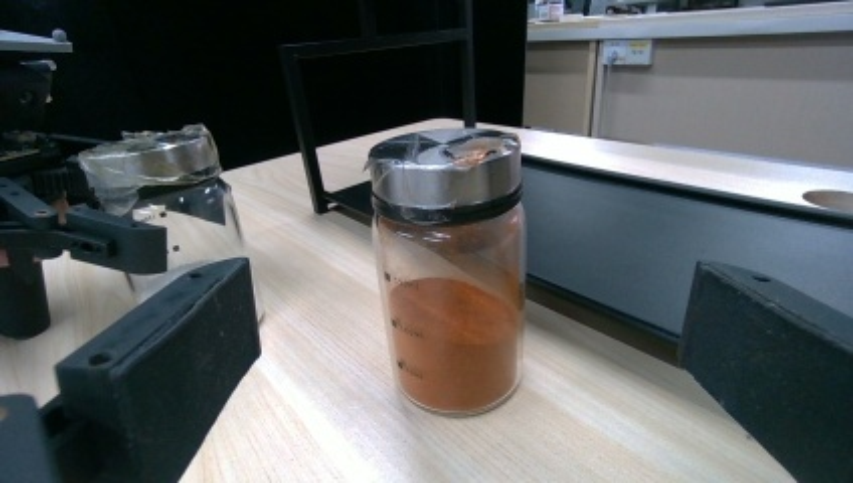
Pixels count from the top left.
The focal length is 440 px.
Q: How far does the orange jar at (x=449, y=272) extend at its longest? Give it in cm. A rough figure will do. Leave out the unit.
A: 12
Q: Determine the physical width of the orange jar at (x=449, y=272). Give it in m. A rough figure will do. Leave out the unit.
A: 0.06
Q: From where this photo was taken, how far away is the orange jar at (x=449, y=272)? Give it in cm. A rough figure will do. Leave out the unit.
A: 16
